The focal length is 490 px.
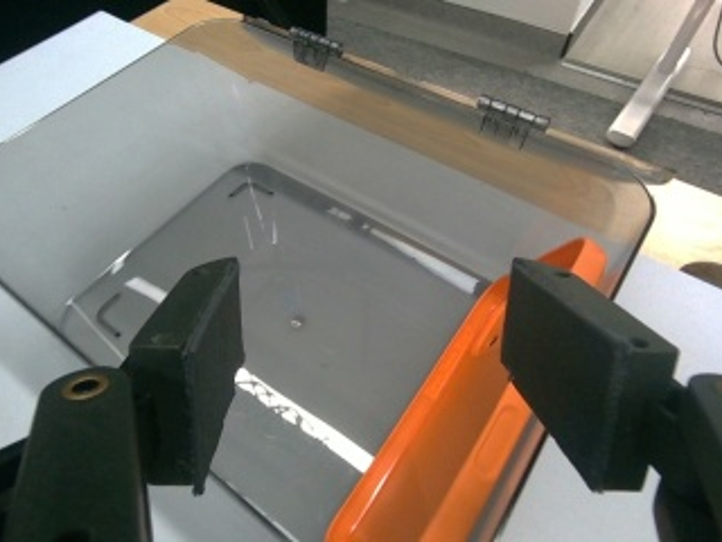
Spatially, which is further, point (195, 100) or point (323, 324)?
point (195, 100)

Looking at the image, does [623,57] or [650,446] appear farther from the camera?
[623,57]

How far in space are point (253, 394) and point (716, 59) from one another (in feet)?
6.085

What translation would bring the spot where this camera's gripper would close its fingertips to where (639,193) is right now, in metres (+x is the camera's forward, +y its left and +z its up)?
(0.070, -0.099, 0.036)

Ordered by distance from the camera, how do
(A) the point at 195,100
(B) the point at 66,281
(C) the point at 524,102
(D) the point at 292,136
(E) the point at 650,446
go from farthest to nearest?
(C) the point at 524,102, (D) the point at 292,136, (A) the point at 195,100, (B) the point at 66,281, (E) the point at 650,446

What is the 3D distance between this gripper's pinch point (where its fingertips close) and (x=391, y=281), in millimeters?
160

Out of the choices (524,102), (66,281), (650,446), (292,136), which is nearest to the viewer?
(650,446)

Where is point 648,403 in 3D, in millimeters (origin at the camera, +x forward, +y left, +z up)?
(73, -41, -19)

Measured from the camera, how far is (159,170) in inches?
11.06

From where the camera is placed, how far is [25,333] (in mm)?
251

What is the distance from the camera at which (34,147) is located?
0.662 feet

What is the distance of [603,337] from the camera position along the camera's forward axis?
0.075 metres

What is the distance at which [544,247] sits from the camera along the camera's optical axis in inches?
11.32

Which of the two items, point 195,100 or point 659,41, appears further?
point 659,41

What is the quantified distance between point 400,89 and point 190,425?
0.199 meters

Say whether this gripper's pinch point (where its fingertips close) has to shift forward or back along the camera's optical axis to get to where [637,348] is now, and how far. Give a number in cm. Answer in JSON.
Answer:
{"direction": "back", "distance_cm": 4.1}

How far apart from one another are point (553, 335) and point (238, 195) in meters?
0.254

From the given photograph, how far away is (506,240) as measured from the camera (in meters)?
0.290

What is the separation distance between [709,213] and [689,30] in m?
1.323

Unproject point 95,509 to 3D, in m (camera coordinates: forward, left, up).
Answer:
(0.047, 0.027, -0.024)

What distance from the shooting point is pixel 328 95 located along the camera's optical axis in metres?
0.369

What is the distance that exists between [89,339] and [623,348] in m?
0.252

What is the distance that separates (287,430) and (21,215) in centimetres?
15.4

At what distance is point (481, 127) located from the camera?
0.215 metres

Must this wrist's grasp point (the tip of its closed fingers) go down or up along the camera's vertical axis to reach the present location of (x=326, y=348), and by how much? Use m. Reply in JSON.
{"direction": "down", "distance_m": 0.031}

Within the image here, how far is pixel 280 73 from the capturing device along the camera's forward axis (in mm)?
363

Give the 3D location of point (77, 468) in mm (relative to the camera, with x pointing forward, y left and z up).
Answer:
(52, 31, -22)
